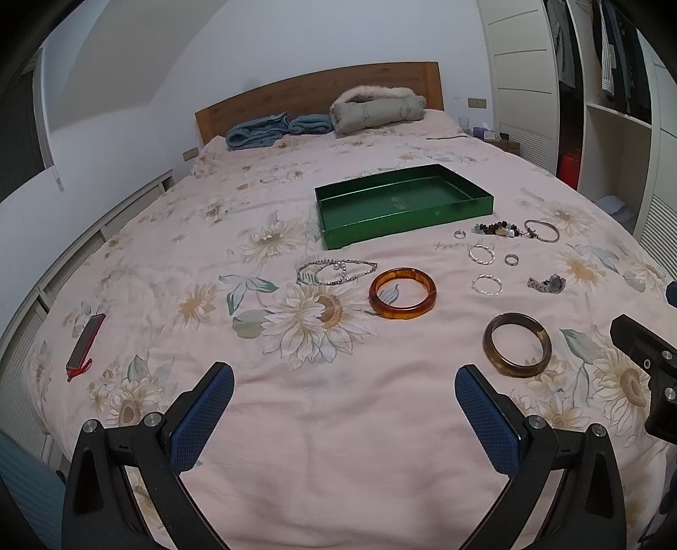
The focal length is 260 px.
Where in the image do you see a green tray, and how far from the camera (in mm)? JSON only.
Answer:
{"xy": [482, 207], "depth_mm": 383}

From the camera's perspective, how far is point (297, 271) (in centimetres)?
35.5

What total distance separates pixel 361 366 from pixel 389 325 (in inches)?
2.12

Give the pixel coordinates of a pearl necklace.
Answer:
(334, 270)

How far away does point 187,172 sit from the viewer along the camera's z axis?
1.820m

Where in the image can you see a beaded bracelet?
(499, 230)

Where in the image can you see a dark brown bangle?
(517, 350)

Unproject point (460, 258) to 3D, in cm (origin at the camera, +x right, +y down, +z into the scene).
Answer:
(15.3, -3.9, 32.0)

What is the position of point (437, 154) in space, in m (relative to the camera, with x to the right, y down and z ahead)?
(0.316, -0.451, 0.758)

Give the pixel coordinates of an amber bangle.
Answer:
(402,292)

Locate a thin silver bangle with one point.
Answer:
[542,230]

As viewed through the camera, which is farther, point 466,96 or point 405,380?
point 466,96

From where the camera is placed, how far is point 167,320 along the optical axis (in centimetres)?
31.9

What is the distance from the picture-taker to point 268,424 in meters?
0.197

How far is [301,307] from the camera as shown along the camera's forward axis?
299 mm

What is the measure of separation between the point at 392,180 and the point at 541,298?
41.9cm

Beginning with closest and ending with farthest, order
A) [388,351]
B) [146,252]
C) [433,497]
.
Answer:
[433,497] < [388,351] < [146,252]

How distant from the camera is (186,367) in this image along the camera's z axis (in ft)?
0.818

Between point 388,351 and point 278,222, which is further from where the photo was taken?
point 278,222

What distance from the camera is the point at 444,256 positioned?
0.328m

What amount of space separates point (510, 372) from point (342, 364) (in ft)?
0.505

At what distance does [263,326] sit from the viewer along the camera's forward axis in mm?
283

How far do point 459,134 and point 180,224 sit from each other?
1318mm
